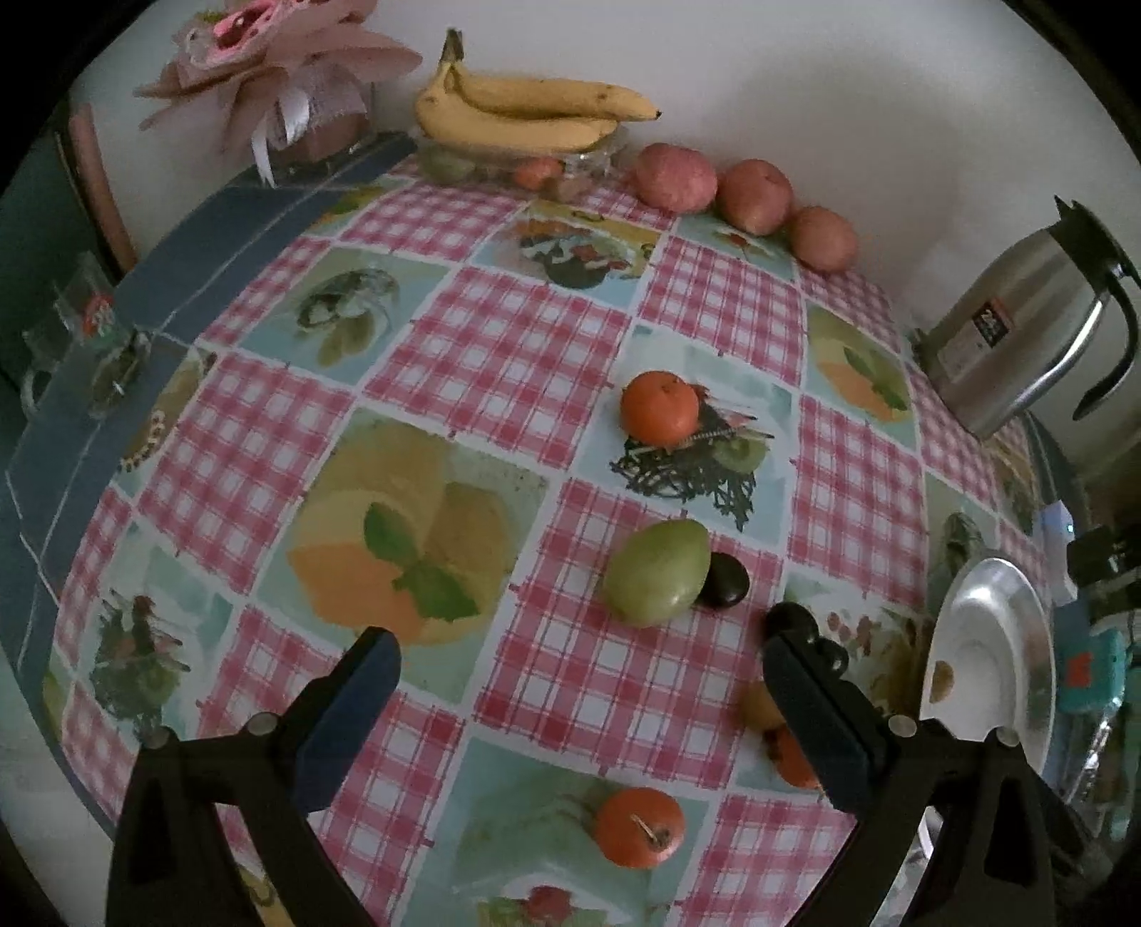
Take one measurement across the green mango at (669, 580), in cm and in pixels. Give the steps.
True size ≈ 3.8 cm
Opposite edges: (628, 539), (693, 604)
Apparent size = √((693 − 628)² + (604 − 539)²) = 92 px
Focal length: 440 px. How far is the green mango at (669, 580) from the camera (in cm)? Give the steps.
Depth = focal length × true size ÷ apparent size = 440 × 3.8 ÷ 92 = 18.2 cm
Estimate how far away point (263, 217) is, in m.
0.278
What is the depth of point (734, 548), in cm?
21.3
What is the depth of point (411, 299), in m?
0.248
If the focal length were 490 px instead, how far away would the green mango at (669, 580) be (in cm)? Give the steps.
Depth = focal length × true size ÷ apparent size = 490 × 3.8 ÷ 92 = 20.2 cm
